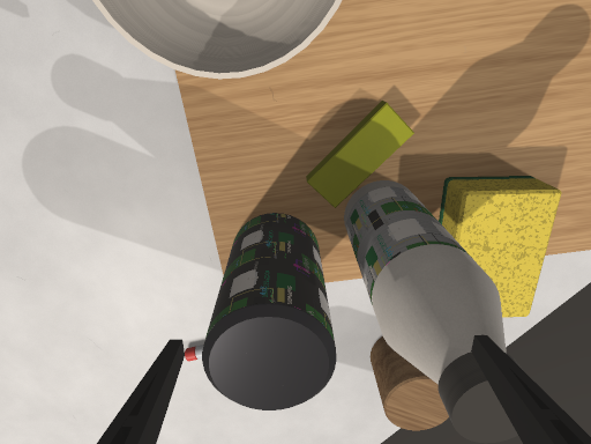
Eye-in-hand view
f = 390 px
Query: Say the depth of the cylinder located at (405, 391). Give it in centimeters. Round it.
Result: 29cm
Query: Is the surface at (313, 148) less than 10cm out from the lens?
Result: No
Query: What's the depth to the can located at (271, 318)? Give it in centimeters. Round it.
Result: 18cm
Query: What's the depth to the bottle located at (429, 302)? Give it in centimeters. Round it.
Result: 16cm
